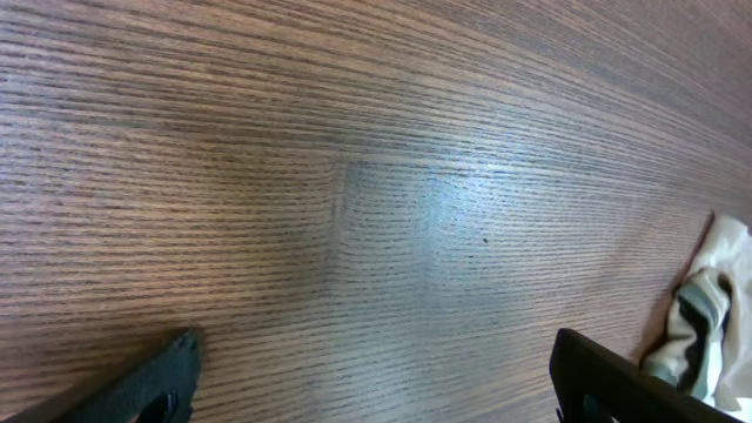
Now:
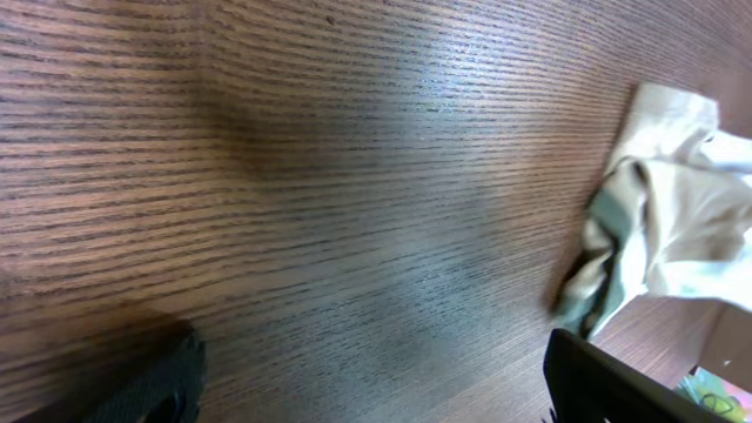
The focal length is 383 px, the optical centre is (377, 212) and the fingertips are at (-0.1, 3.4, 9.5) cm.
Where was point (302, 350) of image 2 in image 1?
out of view
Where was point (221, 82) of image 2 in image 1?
[428, 282]
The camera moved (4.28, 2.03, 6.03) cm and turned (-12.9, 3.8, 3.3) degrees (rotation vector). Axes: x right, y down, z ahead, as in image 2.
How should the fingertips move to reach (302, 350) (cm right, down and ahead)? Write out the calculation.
Same point in image 1: out of view, so can't triangulate
Estimated depth ≈ 11.9 cm
Right of the camera = (x - centre x) · depth / focal length = (302 - 377) · 11.9 / 383 = -2.3 cm
Down from the camera = (y - centre y) · depth / focal length = (350 - 212) · 11.9 / 383 = 4.3 cm
Offset = (right, down, depth) - fingertips = (-2.3, 4.3, 11.9) - (-0.1, 3.4, 9.5) = (-2.2, 0.9, 2.4) cm
Between the fingers? no
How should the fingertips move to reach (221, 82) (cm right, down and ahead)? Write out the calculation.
Same point in image 1: (428, 282)
Lens distortion: small
Corrected for the turn = (428, 282) rotated by (12.9, -3.8, -3.3) degrees = (403, 193)
Shift in x = 403 - 221 = 182 px
Pixels from centre = 403 - 377 = 26 px
Depth = (focal length · move right - pixels from centre · move ahead) / shift = (383 · 4.28 - 26 · 6.03) / 182 = (1639.24 - 156.78) / 182 = 1482.46 / 182 = 8.1 cm
Right of the camera = (x - centre x) · depth / focal length = (221 - 377) · 8.1 / 383 = -3.3 cm
Down from the camera = (y - centre y) · depth / focal length = (82 - 212) · 8.1 / 383 = -2.7 cm
Offset = (right, down, depth) - fingertips = (-3.3, -2.7, 8.1) - (-0.1, 3.4, 9.5) = (-3.2, -6.1, -1.4) cm
Between the fingers? no
